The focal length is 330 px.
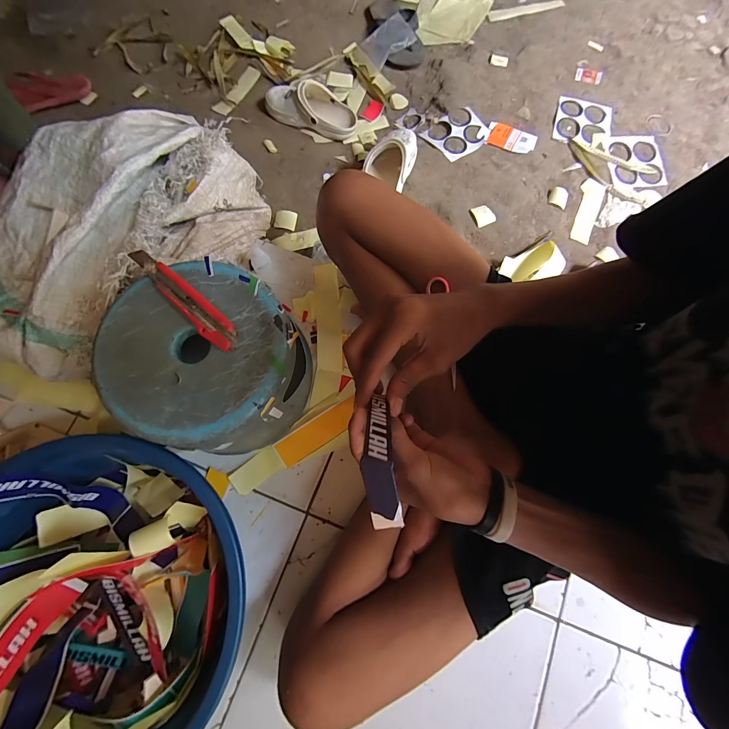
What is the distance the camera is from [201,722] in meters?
0.33

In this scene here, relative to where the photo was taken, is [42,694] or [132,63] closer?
[42,694]

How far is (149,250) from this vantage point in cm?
47.5

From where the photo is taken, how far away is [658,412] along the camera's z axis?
262 mm

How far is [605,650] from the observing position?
19.08 inches

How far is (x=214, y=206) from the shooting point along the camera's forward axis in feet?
1.91

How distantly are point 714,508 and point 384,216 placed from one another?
0.44 metres

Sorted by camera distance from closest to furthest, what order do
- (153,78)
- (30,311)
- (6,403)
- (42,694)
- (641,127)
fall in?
(42,694), (30,311), (6,403), (641,127), (153,78)

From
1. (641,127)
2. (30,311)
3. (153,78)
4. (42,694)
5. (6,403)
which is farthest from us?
(153,78)

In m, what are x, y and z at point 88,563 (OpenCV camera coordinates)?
(-0.304, 0.220, 0.366)

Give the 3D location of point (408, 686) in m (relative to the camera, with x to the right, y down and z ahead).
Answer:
(0.048, 0.356, 0.368)

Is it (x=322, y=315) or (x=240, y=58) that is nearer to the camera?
(x=322, y=315)

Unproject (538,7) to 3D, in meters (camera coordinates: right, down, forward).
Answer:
(0.478, -0.978, 0.911)

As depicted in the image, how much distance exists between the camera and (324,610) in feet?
1.32

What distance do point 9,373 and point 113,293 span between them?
10.86 inches

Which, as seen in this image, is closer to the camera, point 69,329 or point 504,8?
point 69,329

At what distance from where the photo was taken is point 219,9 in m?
1.04

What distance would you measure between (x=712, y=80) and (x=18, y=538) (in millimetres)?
1676

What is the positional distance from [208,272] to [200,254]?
0.13m

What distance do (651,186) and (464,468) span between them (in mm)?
908

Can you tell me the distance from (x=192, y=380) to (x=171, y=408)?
38mm

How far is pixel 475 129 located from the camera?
31.95 inches

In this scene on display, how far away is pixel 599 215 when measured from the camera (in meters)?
0.75
